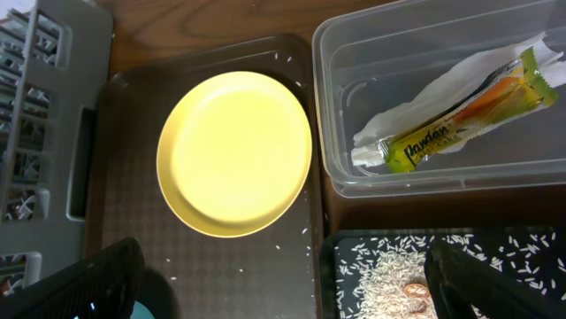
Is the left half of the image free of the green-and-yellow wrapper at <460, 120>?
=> Yes.
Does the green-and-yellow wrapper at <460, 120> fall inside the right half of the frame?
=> Yes.
